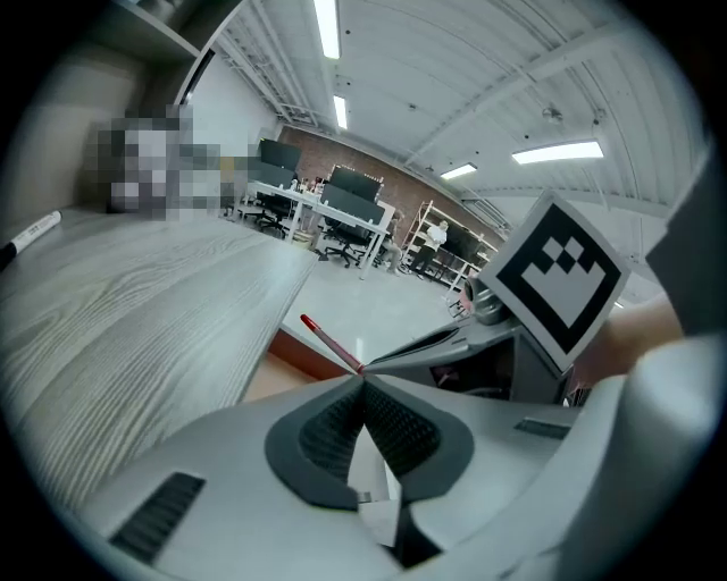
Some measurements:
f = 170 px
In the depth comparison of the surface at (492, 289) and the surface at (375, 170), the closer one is the surface at (492, 289).
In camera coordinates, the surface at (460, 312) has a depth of three hundred nine centimetres.
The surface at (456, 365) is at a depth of nine centimetres.
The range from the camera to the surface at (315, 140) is three hundred fifty-four centimetres.
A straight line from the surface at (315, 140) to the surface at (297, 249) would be five hundred nine centimetres long.
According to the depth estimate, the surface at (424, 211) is four hundred twenty-four centimetres from the camera.
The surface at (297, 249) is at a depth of twenty-seven centimetres.
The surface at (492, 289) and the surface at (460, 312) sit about three hundred sixty centimetres from each other.
